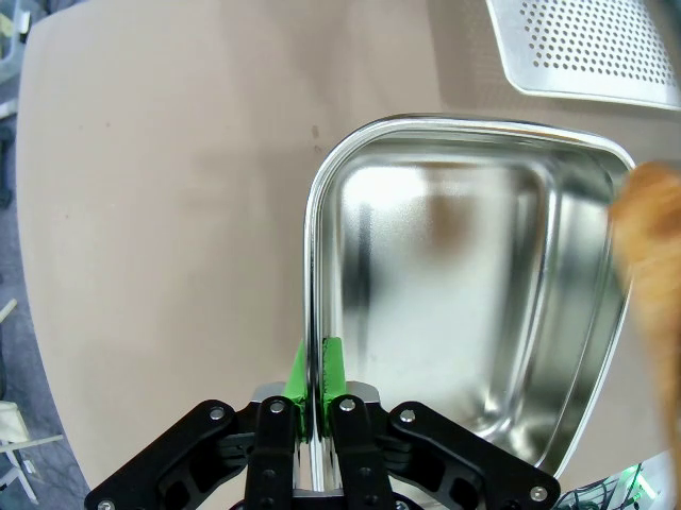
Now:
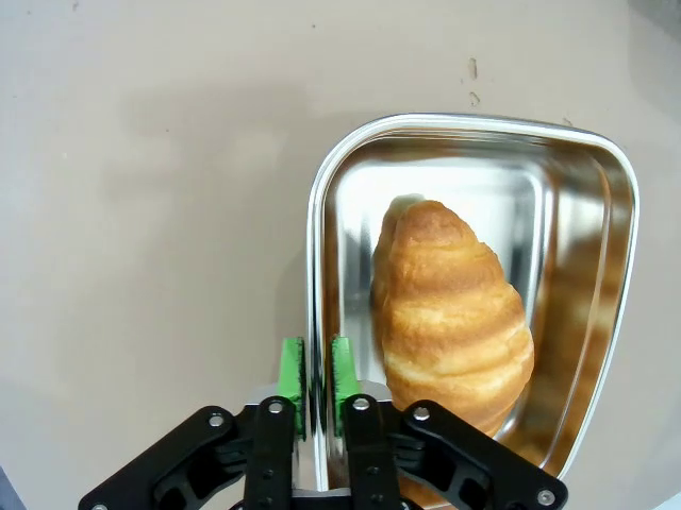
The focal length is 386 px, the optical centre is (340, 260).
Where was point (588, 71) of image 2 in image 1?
[399, 108]
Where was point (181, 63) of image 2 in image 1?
[167, 155]
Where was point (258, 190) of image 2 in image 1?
[211, 215]
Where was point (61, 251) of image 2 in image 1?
[114, 257]
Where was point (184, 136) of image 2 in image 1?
[173, 192]
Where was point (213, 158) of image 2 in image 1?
[188, 201]
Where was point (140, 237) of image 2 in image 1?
[156, 245]
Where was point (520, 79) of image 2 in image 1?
[346, 128]
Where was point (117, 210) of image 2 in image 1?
[144, 232]
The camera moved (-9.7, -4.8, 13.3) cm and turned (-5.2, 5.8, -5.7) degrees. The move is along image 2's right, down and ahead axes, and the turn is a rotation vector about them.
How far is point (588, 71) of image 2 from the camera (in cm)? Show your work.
Match in image 1: (399, 108)
Lens distortion: too large to triangulate
Depth by eye ≈ 15.4 cm
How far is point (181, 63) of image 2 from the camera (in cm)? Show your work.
Match in image 1: (167, 155)
Lens distortion: too large to triangulate
Depth by eye ≈ 13.8 cm
